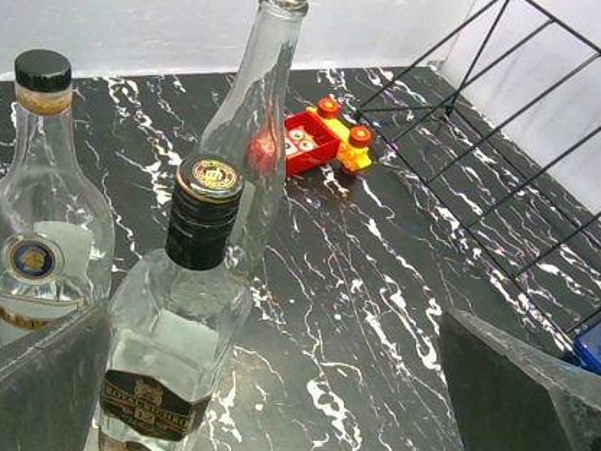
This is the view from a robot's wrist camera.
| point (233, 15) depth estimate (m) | 0.81 |
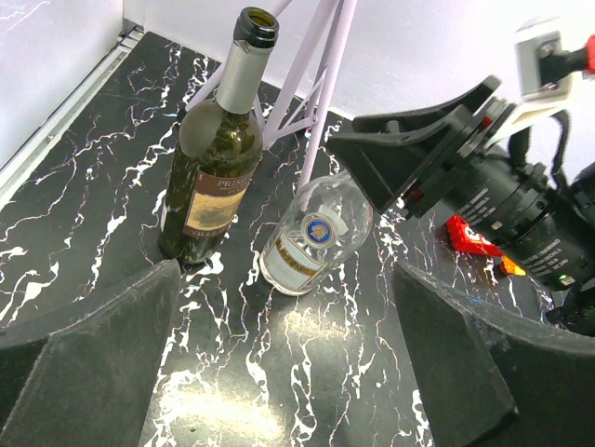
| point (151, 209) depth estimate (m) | 0.46 |
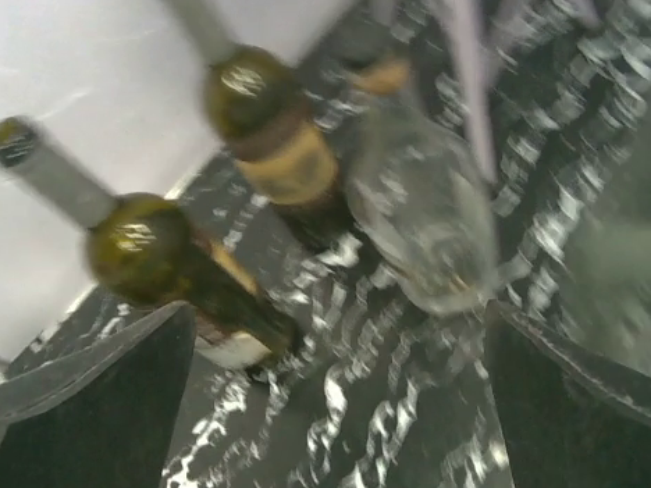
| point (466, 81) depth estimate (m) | 0.42 |
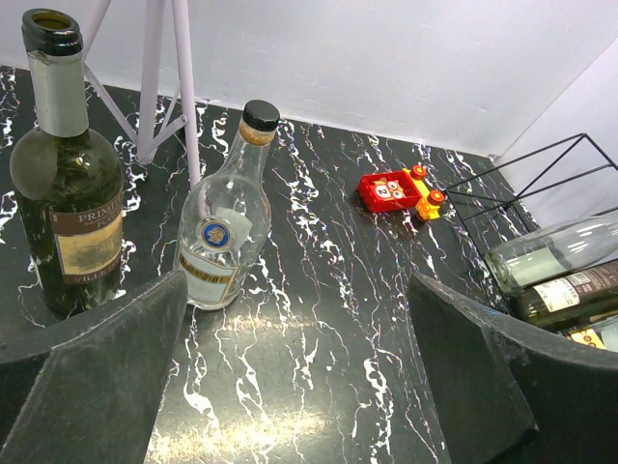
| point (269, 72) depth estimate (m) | 0.69 |
